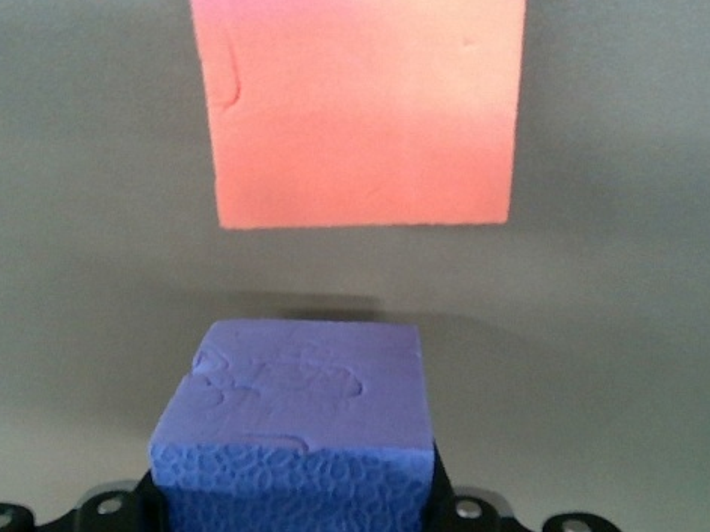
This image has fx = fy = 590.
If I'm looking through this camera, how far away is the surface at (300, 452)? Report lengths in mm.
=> 117 millimeters.
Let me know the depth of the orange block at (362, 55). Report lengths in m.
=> 0.103 meters.
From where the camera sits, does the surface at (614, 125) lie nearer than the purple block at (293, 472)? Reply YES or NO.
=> NO.
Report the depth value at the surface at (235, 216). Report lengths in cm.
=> 11.7 centimeters.
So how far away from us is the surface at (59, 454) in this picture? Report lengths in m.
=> 0.225 meters.
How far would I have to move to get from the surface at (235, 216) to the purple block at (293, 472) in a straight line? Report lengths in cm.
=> 5.3 centimeters.
